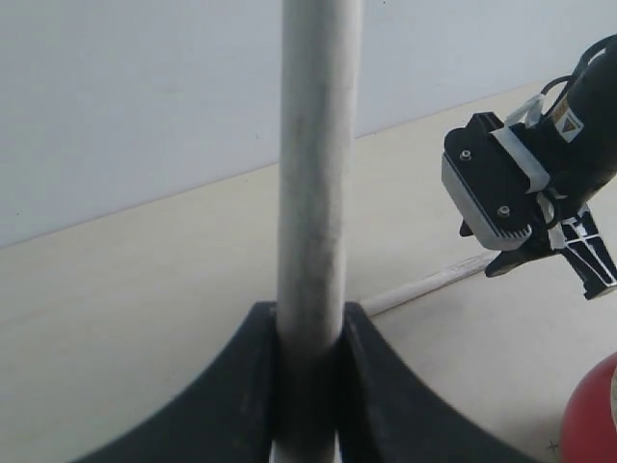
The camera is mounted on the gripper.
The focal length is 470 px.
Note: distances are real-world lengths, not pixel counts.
Input: How far is the spot at pixel (222, 257) away from the spot at pixel (148, 76)?
Output: Straight line: 0.19m.
Input: Estimate the distance between the camera and the spot at pixel (334, 42).
Output: About 0.08m from the camera.
Input: Depth of the spot at pixel (307, 34) from the viewer?
Output: That's 0.08m.
Input: From where this photo was taken, how far away is the spot at pixel (102, 336)?
Output: I'd say 0.42m.
Input: How far into the scene is the spot at pixel (222, 257), counting from the camera?
Output: Somewhere near 0.48m.
